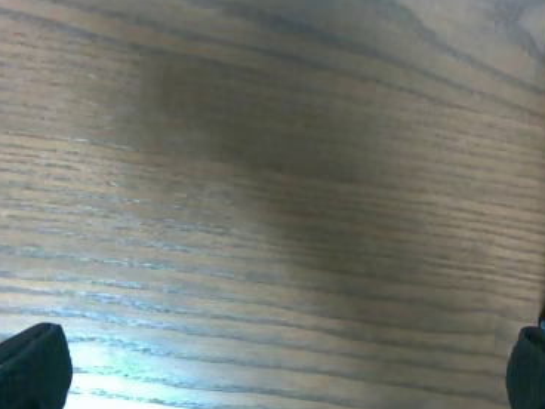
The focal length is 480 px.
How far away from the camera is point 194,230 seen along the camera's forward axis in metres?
0.231

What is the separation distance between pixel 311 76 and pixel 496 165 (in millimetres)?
116

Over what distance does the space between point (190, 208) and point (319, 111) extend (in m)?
0.082

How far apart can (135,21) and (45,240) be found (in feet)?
0.365

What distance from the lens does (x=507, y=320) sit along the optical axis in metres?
0.260

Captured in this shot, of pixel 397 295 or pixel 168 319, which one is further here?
pixel 397 295

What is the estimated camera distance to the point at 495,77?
0.879ft

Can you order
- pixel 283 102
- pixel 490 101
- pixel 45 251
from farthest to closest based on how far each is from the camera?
1. pixel 490 101
2. pixel 283 102
3. pixel 45 251

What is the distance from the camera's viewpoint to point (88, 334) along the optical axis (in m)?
0.219

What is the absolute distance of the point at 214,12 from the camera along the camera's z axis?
0.238 m

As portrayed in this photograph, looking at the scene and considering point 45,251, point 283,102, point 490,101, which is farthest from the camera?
point 490,101

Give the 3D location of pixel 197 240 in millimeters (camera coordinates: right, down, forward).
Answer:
(-35, 17, 231)

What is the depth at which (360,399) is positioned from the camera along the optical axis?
0.793ft

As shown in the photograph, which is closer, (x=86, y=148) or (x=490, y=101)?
(x=86, y=148)

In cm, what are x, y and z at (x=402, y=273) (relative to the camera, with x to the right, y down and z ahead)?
(6.7, 3.5, 25.0)

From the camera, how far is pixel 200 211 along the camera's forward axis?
0.232 meters

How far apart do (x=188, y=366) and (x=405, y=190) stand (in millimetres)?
139

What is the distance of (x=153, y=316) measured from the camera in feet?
0.738

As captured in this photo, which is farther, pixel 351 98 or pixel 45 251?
pixel 351 98

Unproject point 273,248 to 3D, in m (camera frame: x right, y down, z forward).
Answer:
(0.000, 0.021, 0.237)

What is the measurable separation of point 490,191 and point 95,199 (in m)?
0.206

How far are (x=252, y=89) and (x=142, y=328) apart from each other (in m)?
0.125

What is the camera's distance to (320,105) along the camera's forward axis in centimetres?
24.6
